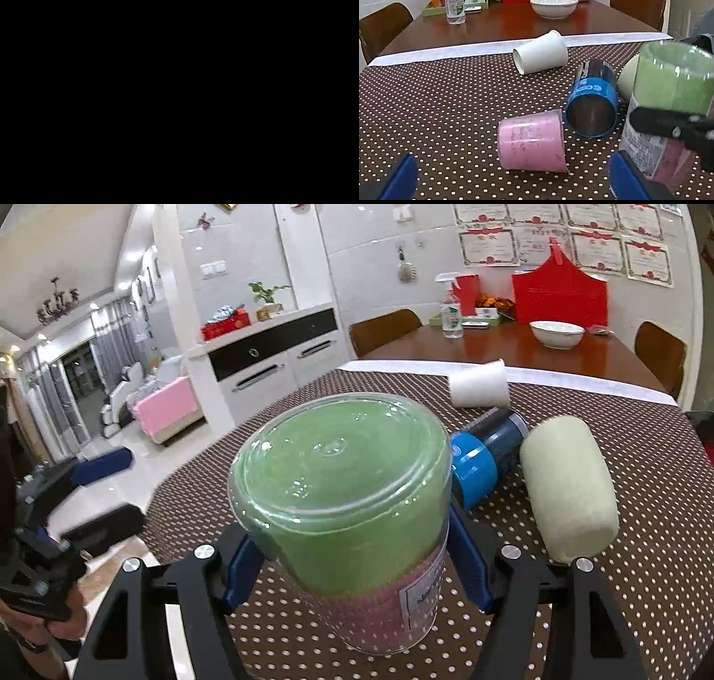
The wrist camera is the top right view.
Prompt: Ignore everything else; how wide is the pink cup located at column 532, row 145, in cm?
Response: 6.7

Prompt: Which of these two is further from the camera: the white paper cup located at column 540, row 52, the pink cup located at column 532, row 145?
Response: white paper cup

Prompt: Which of the two, the white bowl located at column 554, row 6 or the blue cup located at column 592, row 102, is further from the camera?
Response: white bowl

